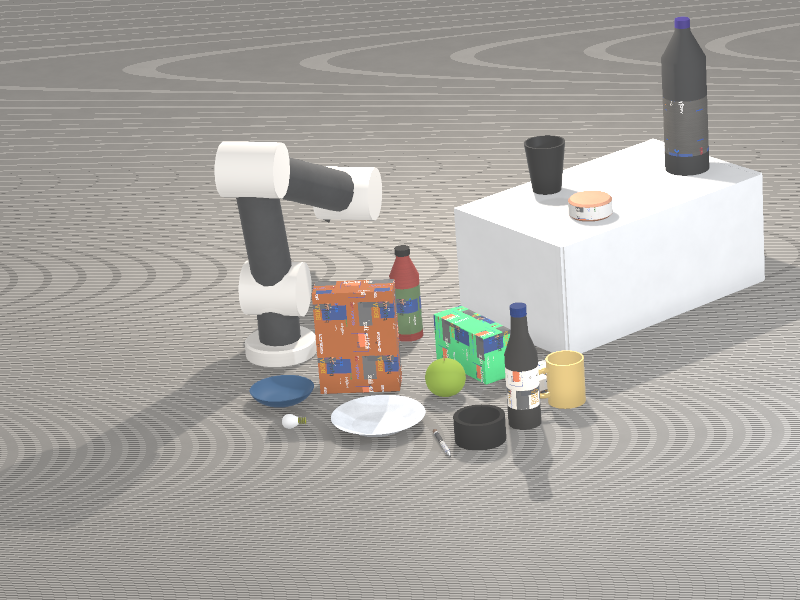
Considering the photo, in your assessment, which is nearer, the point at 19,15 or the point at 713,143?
the point at 713,143

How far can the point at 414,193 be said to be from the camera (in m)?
6.310

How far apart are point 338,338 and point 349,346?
0.085ft

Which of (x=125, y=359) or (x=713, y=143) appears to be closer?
(x=125, y=359)

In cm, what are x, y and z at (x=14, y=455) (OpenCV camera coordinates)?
(-70.4, 28.4, 518.1)

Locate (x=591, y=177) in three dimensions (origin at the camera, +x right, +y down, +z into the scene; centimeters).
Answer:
(38.2, -24.5, 566.1)

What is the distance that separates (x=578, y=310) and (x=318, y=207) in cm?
55.9

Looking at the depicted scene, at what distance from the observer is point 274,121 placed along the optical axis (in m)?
6.845

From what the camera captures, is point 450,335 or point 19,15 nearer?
point 450,335

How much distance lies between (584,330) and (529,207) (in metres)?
0.283

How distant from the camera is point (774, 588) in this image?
14.794ft

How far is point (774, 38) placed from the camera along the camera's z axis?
7.169 meters

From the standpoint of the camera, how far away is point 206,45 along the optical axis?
7.466 m

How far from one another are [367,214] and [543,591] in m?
1.237

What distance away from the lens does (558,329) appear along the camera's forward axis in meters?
5.400

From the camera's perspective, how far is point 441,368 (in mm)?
5248

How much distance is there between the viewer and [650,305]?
5508 mm
